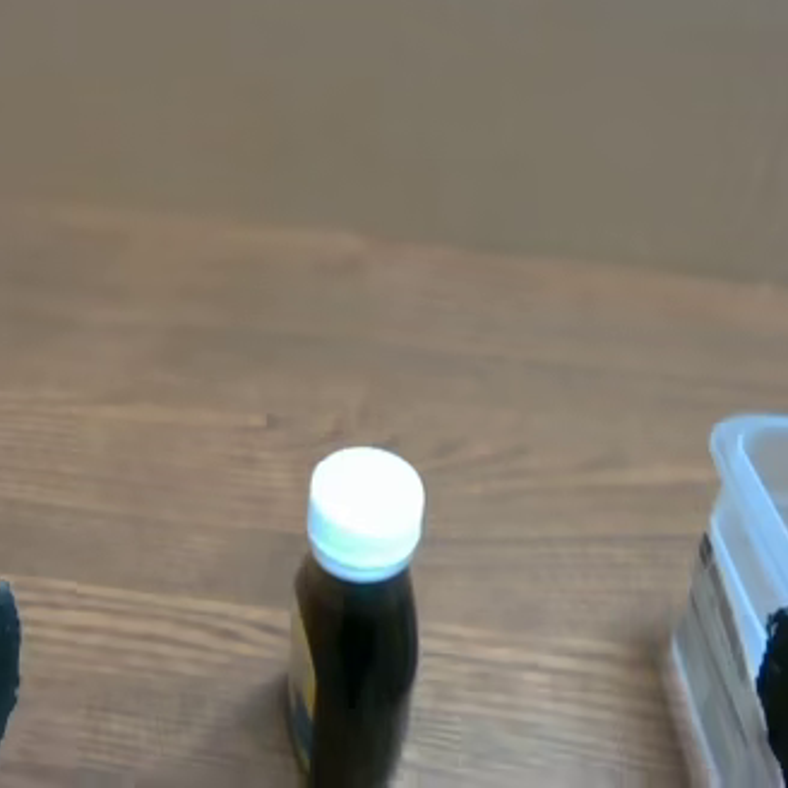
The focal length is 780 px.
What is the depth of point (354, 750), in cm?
22.0
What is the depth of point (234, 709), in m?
0.26
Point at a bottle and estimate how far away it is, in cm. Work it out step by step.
Pixel: (354, 606)
Opposite edges: (294, 615), (414, 620)
Apparent span = sqrt((414 - 294)^2 + (620 - 615)^2) = 120 px
True span ≈ 3.2 cm
Depth = focal length * true span / apparent span = 780 * 3.2 / 120 = 20.8 cm
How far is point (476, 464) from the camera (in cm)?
38.9
